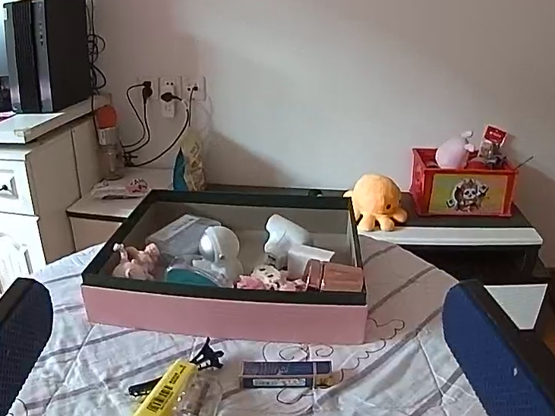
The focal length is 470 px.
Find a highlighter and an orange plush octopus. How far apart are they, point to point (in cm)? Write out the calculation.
Highlighter: pixel (156, 411), depth: about 31.4 cm
Orange plush octopus: pixel (376, 202), depth: about 132.7 cm
Offset across the image: about 45.8 cm
Depth offset = 132.7 - 31.4 = 101.3 cm
Straight-line distance = sqrt(offset across the image^2 + depth offset^2) = sqrt(45.8^2 + 101.3^2) = 111.2 cm
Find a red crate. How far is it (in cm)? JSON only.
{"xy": [462, 192], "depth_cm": 135.6}
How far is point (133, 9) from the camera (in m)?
1.601
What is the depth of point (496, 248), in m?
1.208
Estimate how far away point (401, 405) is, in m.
0.327
